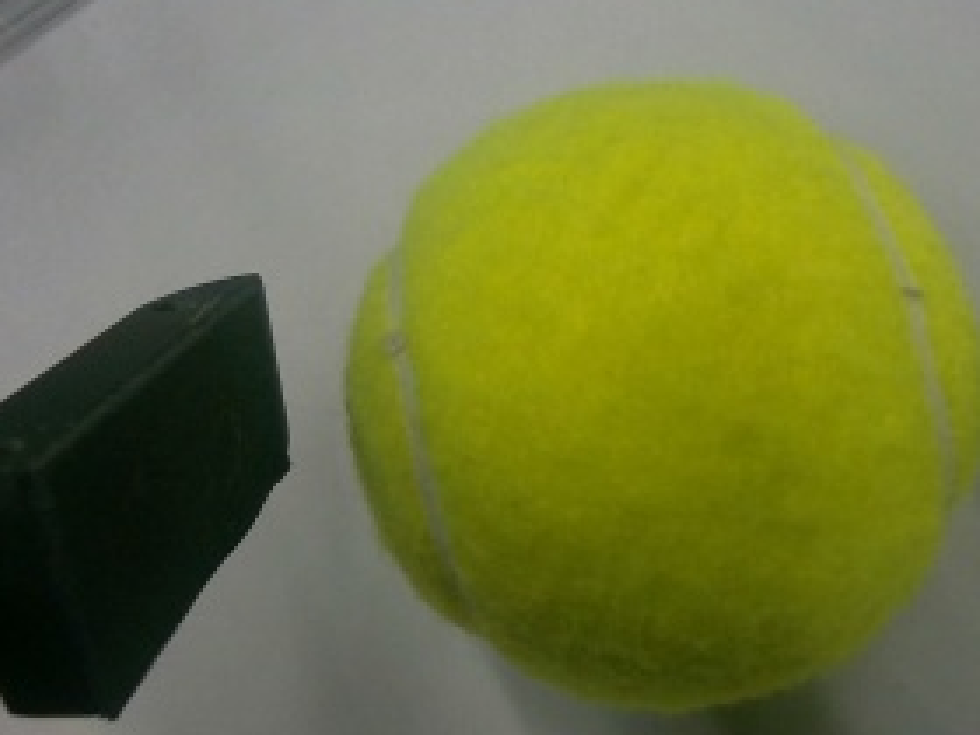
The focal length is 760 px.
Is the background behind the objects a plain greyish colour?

Yes, plain grey

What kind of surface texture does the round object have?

Fuzzy, like felt

How much is the width of the ball at 666,397? I need it in mm.

55

Where along the depth axis is the ball at 666,397, counting from the camera? I need it in mm.

55

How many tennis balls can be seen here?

One

